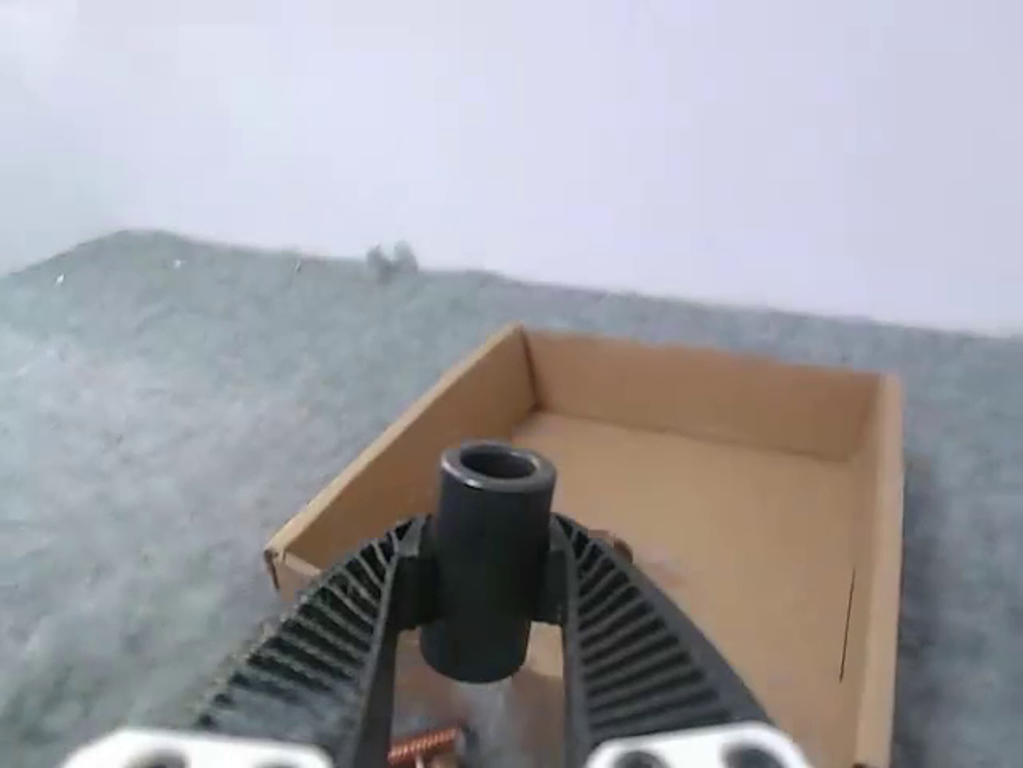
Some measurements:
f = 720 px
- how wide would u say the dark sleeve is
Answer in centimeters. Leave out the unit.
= 1.8
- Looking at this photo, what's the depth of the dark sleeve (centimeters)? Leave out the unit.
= 11.2
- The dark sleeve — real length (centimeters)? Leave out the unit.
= 3.8
